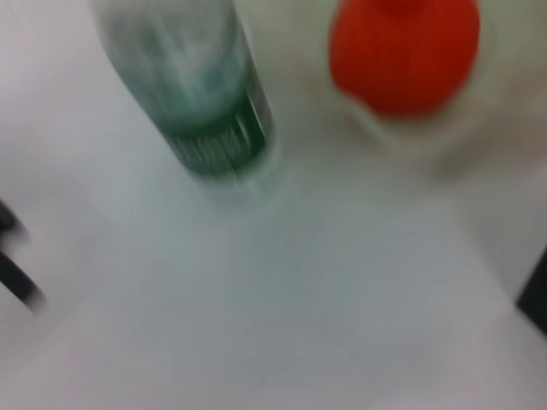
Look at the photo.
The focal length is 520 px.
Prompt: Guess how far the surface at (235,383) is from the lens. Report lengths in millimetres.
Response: Roughly 268 mm from the viewpoint.

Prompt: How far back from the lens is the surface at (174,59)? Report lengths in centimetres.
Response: I'd say 21.3 cm.

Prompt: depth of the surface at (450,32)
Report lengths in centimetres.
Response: Roughly 26.9 cm.

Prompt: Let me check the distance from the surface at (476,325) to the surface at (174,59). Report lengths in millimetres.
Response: 187 mm or so.

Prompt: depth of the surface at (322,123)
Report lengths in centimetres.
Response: About 32.5 cm from the camera.

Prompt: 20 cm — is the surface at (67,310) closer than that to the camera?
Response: No

